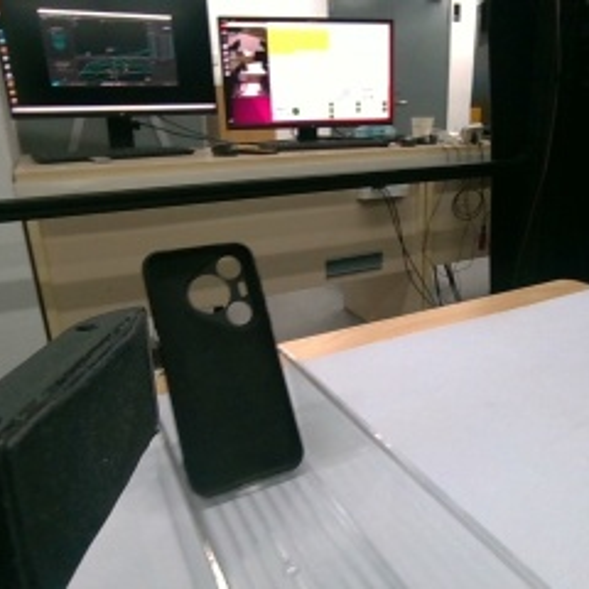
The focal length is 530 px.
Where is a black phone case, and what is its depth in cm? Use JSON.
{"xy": [219, 354], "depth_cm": 36.4}
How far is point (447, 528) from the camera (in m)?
0.224
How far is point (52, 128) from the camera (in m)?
1.876
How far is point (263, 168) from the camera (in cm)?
146.5
